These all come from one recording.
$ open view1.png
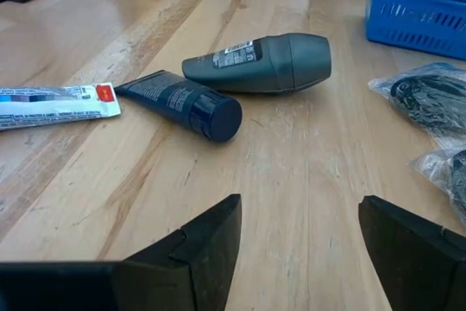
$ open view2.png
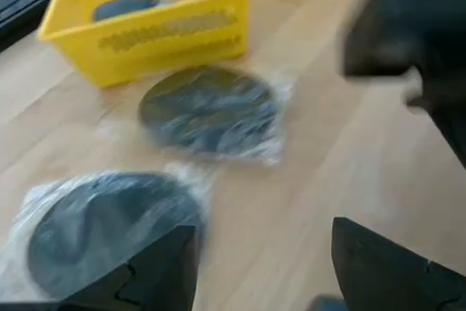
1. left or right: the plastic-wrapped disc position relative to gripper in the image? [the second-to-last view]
Right
